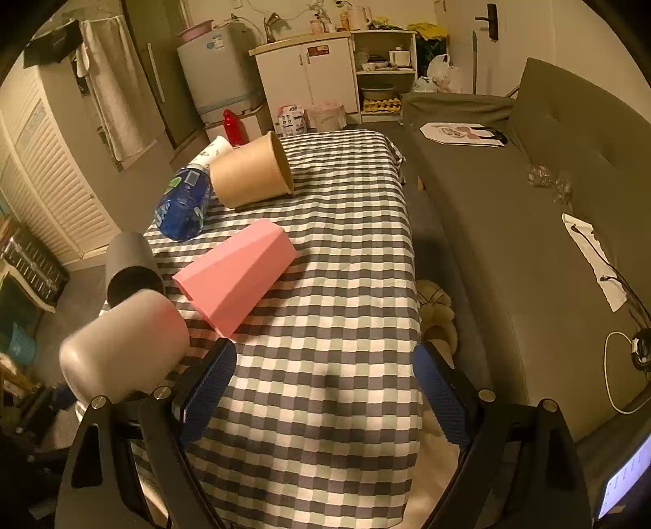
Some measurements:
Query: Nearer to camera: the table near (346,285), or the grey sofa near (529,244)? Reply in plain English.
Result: That would be the table.
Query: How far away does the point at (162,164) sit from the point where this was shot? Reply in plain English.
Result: 49.0 inches or so.
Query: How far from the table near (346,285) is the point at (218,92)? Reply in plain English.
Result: Around 79.3 inches, point to point.
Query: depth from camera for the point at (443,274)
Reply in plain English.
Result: 30.4 inches from the camera.
